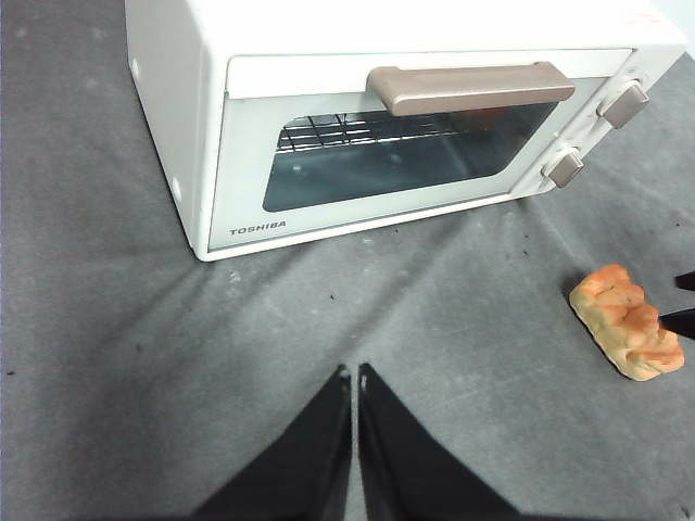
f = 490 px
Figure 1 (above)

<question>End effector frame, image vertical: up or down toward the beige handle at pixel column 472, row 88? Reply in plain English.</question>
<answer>Up from the camera's view.</answer>
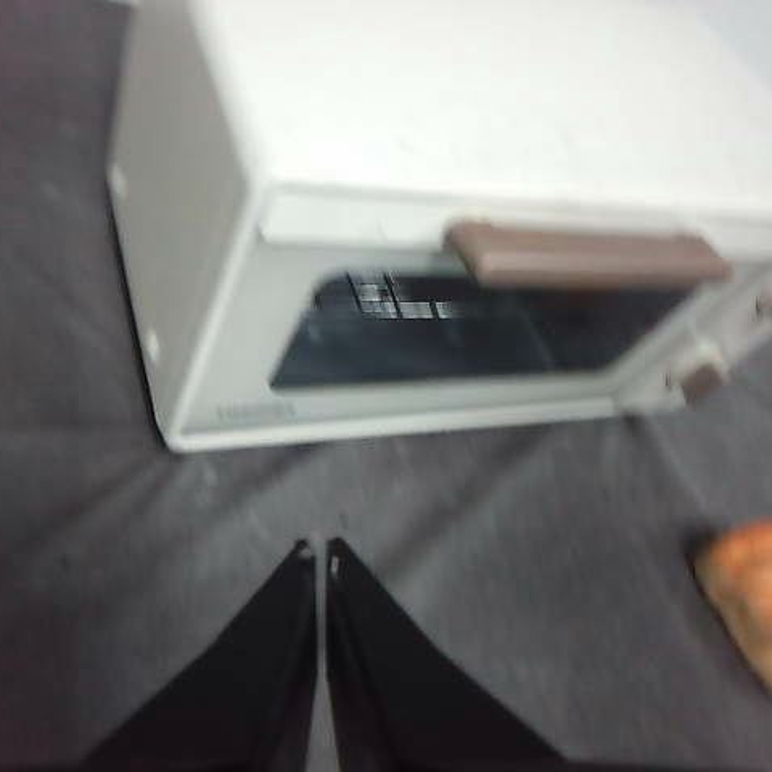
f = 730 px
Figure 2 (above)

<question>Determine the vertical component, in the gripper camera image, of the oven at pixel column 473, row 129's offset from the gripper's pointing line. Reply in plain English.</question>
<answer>About 6.6 centimeters up.</answer>
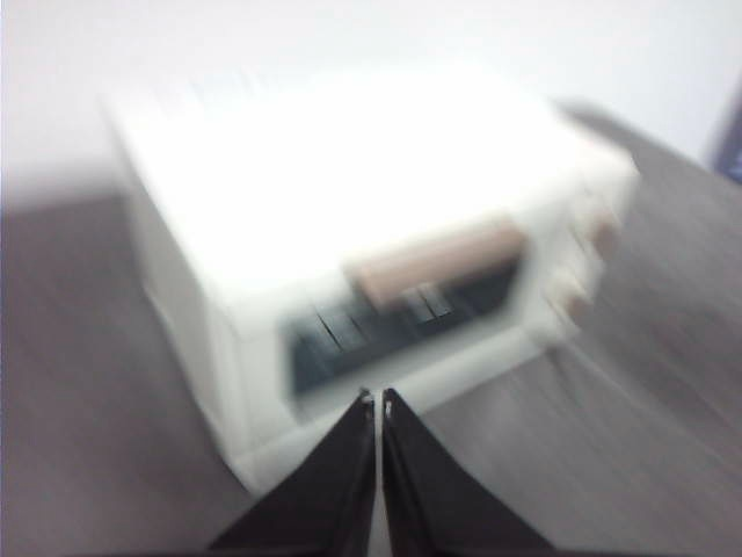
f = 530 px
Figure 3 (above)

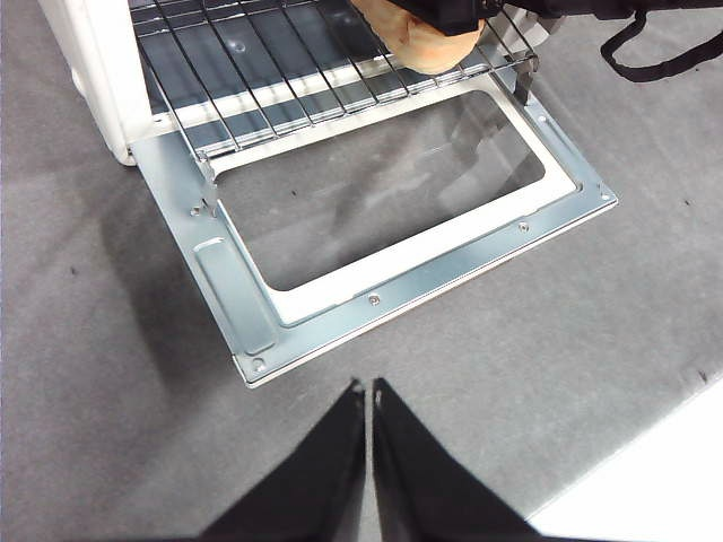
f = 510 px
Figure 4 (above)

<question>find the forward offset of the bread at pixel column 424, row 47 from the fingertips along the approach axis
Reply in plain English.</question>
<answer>Still 23.3 centimeters.</answer>
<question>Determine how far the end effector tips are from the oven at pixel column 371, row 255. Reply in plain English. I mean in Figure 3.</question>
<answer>Something like 19.3 centimeters.</answer>
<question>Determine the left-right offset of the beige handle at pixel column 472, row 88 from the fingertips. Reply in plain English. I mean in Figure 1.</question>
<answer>Roughly 6.4 centimeters right for the beige handle at pixel column 472, row 88.</answer>
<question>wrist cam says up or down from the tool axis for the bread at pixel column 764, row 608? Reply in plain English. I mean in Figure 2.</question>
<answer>It has to go down to point at the bread at pixel column 764, row 608.</answer>
